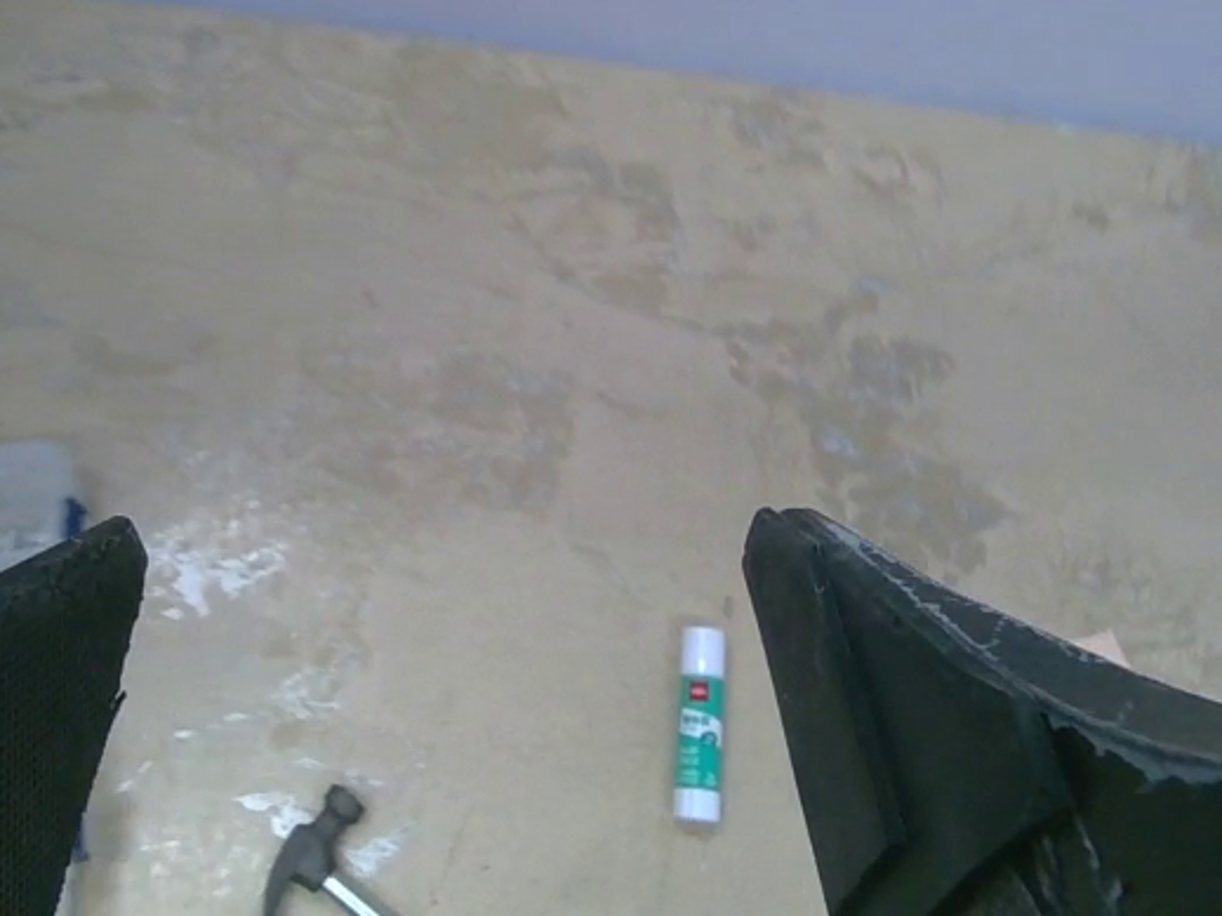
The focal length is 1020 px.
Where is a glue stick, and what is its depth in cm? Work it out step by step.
Pixel: (700, 691)
Edge pixels: (697, 822), (702, 627)
Size in the image = √((702 − 697)² + (822 − 627)²) = 195 px
Real size ≈ 8.2 cm
Distance = focal length × real size ÷ size in the image = 1020 × 8.2 ÷ 195 = 42.9 cm
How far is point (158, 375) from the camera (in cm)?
51.0
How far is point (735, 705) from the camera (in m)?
0.461
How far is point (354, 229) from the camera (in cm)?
55.9
